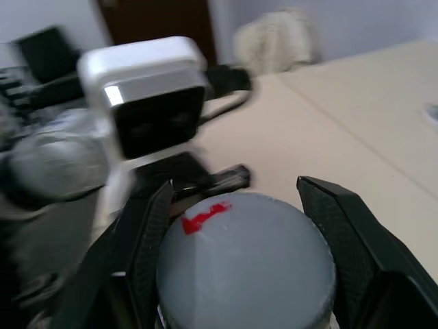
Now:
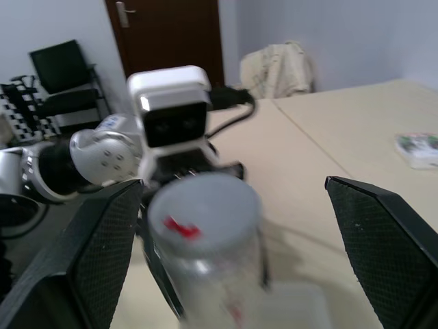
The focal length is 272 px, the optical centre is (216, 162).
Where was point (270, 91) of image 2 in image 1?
[269, 65]
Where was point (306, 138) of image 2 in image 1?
[320, 115]
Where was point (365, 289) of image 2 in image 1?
on the gripper
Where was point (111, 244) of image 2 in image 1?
on the gripper
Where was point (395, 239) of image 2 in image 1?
on the gripper
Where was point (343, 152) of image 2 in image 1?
[364, 129]
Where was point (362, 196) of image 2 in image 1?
on the gripper
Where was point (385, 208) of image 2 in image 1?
on the gripper
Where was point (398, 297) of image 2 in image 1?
on the gripper
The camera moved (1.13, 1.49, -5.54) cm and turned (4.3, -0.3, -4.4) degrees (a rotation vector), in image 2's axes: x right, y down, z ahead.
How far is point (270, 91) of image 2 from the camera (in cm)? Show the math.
Same point in image 1: (269, 65)
Lens distortion: small
With the camera's turn undone = (269, 65) rotated by (-4.3, 0.3, 4.4) degrees = (276, 92)
Shift in x = 276 - 270 = 6 px, too small to triangulate
Depth ≈ 127.7 cm
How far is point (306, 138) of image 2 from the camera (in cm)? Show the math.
Same point in image 1: (320, 115)
Lens distortion: small
With the camera's turn undone = (320, 115) rotated by (-4.3, 0.3, 4.4) degrees = (323, 144)
Shift in x = 323 - 306 = 17 px
Pixels from centre = 323 - 216 = 107 px
Depth = (focal length · move right - pixels from centre · move ahead) / shift = (272 · 1.13 - 107 · (-5.54)) / 17 = (307.36 - (-592.78)) / 17 = 900.14 / 17 = 52.9 cm
